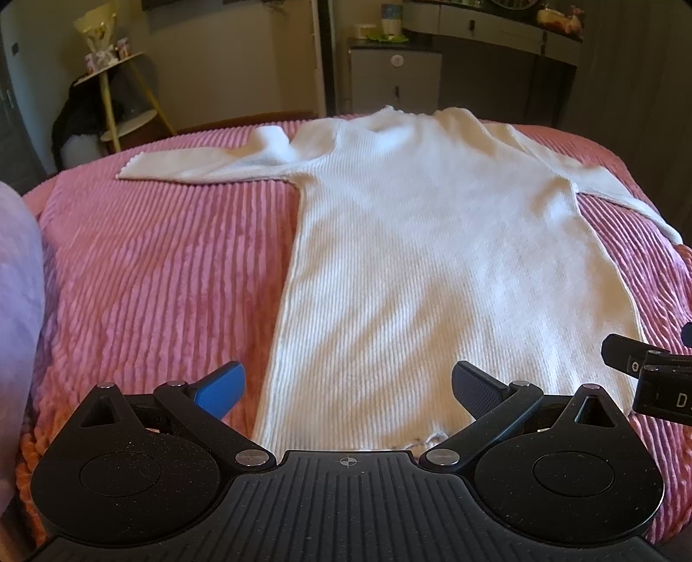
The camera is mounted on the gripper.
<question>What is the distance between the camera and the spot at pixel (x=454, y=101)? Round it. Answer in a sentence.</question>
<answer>The camera sees the spot at pixel (x=454, y=101) at a depth of 160 cm.</answer>
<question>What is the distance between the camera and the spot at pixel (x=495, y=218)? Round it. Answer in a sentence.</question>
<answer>The camera sees the spot at pixel (x=495, y=218) at a depth of 34 cm.</answer>
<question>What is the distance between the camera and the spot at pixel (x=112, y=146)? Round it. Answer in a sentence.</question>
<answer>The camera sees the spot at pixel (x=112, y=146) at a depth of 136 cm.</answer>
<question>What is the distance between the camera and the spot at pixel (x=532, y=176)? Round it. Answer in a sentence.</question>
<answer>The camera sees the spot at pixel (x=532, y=176) at a depth of 39 cm.</answer>
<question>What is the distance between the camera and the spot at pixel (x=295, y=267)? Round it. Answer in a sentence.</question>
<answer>The camera sees the spot at pixel (x=295, y=267) at a depth of 30 cm.</answer>
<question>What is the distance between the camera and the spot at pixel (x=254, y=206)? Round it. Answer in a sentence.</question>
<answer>The camera sees the spot at pixel (x=254, y=206) at a depth of 38 cm.</answer>
